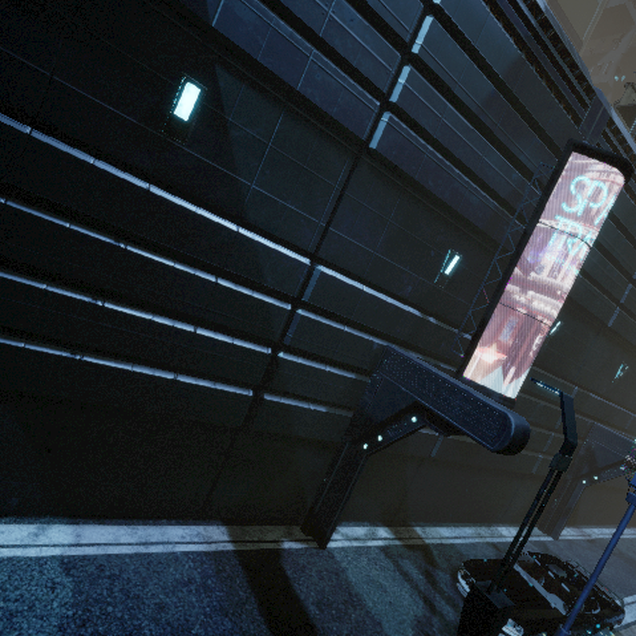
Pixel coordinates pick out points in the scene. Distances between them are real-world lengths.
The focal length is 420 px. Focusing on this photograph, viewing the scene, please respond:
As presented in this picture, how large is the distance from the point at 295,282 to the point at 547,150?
7422 millimetres

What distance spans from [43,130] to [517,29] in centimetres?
967

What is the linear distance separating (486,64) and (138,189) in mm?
7397

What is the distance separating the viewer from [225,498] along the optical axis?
915 centimetres

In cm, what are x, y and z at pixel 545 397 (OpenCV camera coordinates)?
(775, 273, 1405)

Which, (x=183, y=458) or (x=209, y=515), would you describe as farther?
(x=209, y=515)

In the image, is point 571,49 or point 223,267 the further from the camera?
point 571,49

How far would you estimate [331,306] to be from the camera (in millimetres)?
8725

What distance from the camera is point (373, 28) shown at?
752 cm

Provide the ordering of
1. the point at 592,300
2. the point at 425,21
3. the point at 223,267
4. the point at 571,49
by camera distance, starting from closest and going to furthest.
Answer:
the point at 223,267 → the point at 425,21 → the point at 571,49 → the point at 592,300

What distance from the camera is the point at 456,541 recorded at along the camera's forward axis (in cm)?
1285

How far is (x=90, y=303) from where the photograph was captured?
662 cm

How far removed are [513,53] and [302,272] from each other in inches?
260

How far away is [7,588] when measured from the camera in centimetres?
602

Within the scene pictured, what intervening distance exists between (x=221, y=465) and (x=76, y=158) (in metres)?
6.22

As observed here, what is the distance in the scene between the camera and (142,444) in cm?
790

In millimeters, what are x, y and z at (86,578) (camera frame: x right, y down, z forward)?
(-3568, 4048, 6655)

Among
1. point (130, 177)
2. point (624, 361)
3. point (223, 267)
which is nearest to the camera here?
point (130, 177)

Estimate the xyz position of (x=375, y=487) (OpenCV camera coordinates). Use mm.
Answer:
(1582, 4667, 11436)

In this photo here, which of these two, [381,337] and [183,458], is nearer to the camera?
[183,458]

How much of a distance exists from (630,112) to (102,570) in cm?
2492

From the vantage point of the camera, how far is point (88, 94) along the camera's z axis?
606cm

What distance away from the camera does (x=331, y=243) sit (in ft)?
28.0
